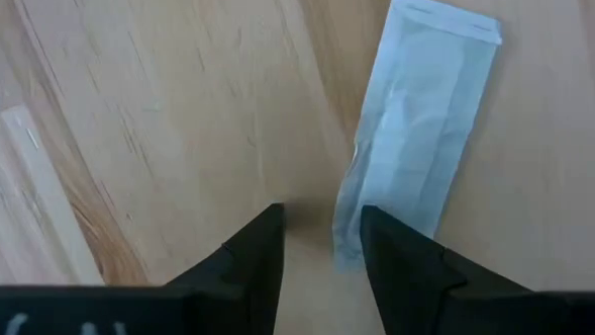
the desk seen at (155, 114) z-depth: 10.1 centimeters
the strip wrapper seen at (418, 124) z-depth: 10.1 centimeters
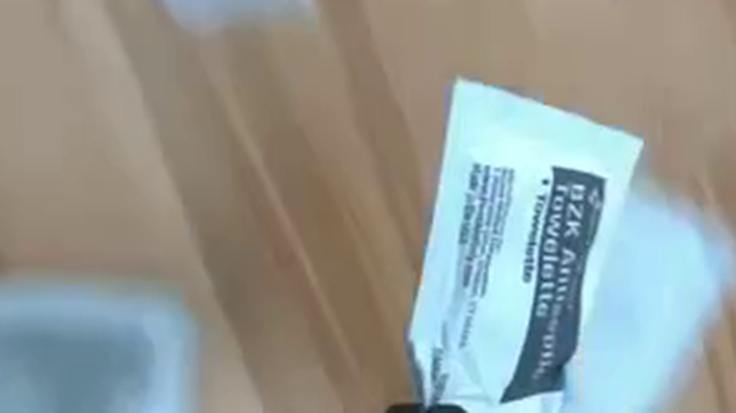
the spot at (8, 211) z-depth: 18.6 centimeters
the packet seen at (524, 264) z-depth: 12.9 centimeters
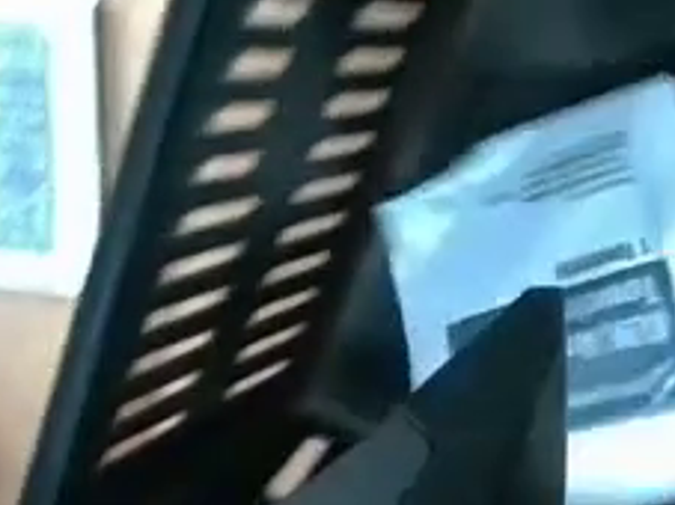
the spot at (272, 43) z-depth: 12.6 centimeters
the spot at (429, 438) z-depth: 7.1 centimeters
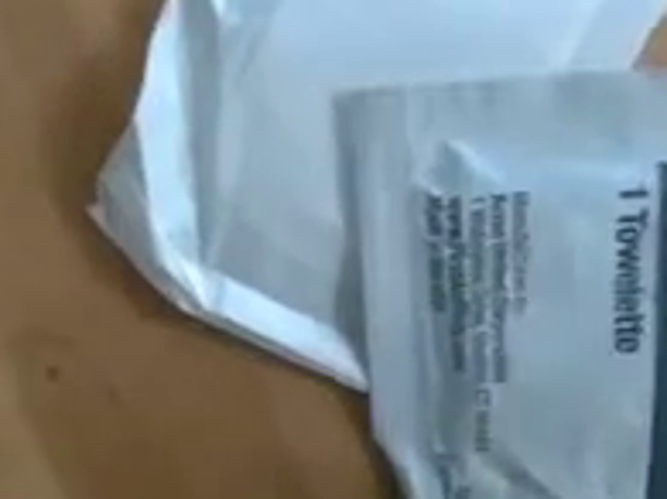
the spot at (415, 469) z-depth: 10.2 centimeters
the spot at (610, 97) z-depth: 9.8 centimeters
